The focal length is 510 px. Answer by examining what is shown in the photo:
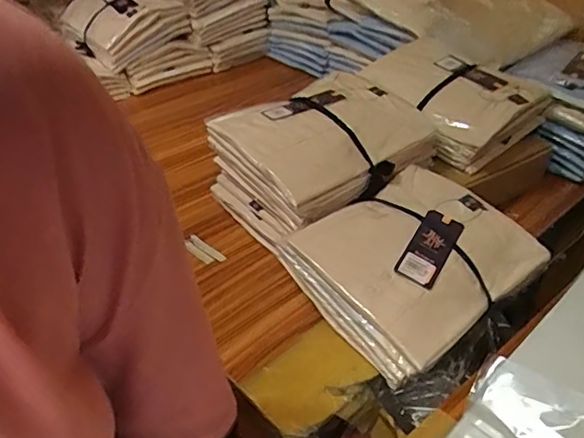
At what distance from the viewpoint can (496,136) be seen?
0.791 m

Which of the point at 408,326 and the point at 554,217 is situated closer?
the point at 408,326

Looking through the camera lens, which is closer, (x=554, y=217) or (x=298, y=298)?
(x=298, y=298)

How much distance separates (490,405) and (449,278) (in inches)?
5.59

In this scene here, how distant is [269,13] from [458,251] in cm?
94.3

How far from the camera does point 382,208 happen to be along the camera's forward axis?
0.646 metres

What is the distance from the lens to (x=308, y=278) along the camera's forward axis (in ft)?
1.958

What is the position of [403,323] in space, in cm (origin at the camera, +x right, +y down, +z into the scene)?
(11.6, 10.8, 52.3)

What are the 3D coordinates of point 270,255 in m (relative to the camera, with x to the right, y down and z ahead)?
(-0.032, 0.053, 0.734)

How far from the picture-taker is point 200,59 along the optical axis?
1.275m

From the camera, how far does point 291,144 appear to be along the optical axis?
26.22 inches

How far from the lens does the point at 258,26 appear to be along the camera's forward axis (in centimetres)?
133.0

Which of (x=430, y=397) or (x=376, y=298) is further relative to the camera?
(x=430, y=397)

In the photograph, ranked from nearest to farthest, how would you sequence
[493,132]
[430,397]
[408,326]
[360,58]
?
1. [408,326]
2. [430,397]
3. [493,132]
4. [360,58]

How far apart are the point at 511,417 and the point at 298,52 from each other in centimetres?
101.1

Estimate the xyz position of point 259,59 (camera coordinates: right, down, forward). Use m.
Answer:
(-0.087, -0.428, 1.355)

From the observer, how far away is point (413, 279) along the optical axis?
1.812 ft

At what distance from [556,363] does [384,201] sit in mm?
268

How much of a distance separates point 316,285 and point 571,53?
0.723 meters

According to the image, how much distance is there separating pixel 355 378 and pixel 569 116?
579mm

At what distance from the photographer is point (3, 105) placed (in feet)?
0.544

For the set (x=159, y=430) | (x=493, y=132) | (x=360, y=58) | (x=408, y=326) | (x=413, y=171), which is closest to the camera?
(x=159, y=430)

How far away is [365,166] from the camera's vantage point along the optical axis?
672 mm
